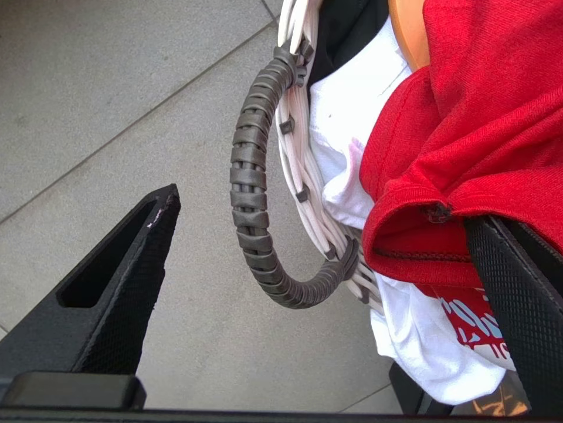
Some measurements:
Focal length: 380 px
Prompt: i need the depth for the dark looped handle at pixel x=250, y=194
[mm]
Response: 145 mm.

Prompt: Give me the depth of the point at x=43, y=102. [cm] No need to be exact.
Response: 50 cm.

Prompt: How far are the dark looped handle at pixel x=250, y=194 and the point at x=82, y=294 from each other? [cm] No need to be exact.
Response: 7 cm.

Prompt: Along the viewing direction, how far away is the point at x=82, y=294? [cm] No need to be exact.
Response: 9 cm.

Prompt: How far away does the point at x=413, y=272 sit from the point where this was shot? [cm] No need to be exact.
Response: 14 cm.

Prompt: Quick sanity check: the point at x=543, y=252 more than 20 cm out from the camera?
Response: No.

